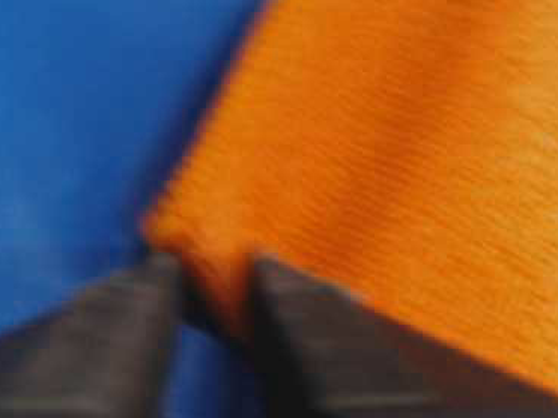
What is the depth value of the point at (506, 188)? Reply in plain English.
Looks like 6.7 inches.

Estimate the distance from the camera to the point at (439, 278). Reply in plain English.
Estimated at 6.5 inches.

For this image, determine the depth of the point at (8, 272). Reply in plain English.
About 6.3 inches from the camera.

distance from camera to the point at (421, 142)? Reply in plain English.
About 6.8 inches.

I want to know how far the point at (119, 142) is from the camera. Reply in plain English.
It's roughly 6.7 inches from the lens.

What's the camera depth reading for the point at (208, 0)? Reply in plain English.
Somewhere near 7.2 inches.

What distance is the point at (199, 161) from the camera at? Reply in plain English.
6.6 inches or so.

